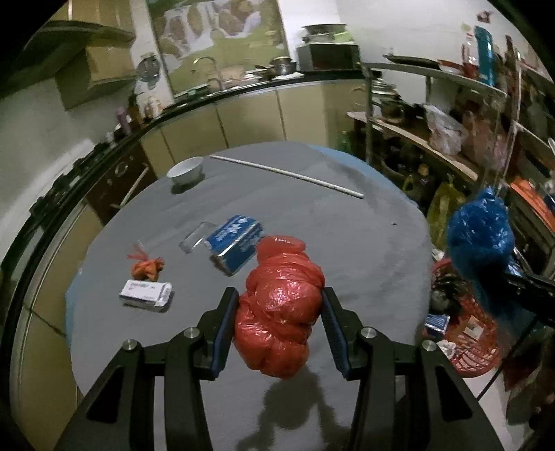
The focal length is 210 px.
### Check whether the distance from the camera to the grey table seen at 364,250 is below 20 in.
Yes

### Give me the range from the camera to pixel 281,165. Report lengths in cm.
55.7 cm

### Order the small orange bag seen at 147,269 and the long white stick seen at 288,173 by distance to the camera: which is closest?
The small orange bag

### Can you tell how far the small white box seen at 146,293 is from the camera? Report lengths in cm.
30.4 cm

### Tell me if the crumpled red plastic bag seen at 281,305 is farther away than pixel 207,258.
No

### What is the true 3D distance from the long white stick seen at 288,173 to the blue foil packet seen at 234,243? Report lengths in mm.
263 mm

